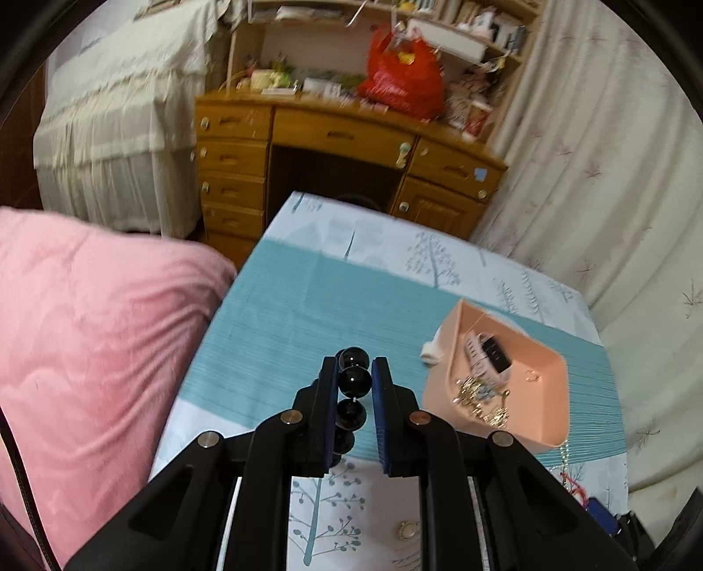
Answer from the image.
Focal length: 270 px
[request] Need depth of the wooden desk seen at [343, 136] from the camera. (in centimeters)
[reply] 79.2 centimeters
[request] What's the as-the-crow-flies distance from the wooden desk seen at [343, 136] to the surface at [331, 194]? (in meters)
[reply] 0.520 meters
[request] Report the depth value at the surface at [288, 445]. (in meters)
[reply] 0.065 meters
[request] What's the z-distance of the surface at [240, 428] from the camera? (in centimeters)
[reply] 19.5 centimeters
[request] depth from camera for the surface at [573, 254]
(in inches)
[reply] 20.6 inches
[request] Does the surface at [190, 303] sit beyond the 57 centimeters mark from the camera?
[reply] no
